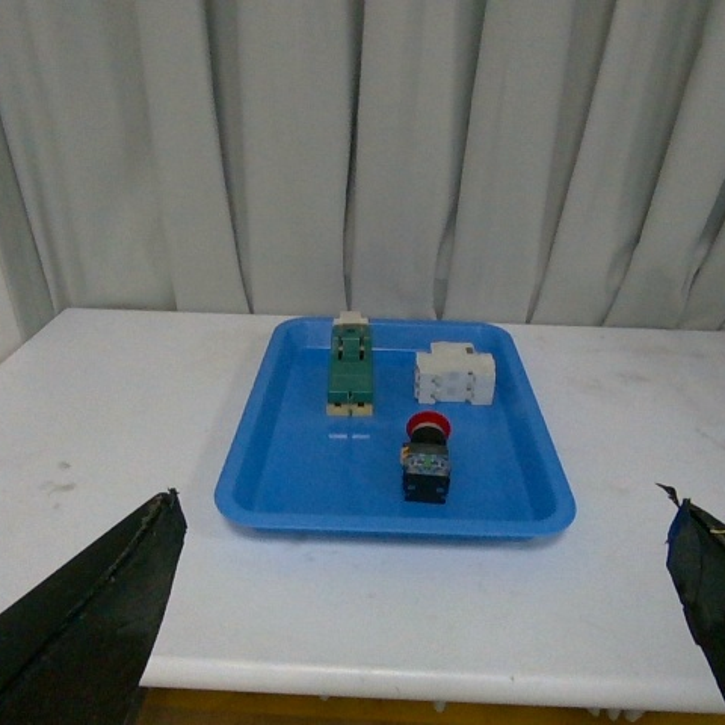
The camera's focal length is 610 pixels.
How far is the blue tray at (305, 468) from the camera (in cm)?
51.1
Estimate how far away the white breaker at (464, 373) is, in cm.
58.7
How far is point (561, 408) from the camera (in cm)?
59.1
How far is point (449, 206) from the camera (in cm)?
66.0
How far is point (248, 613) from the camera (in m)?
0.383
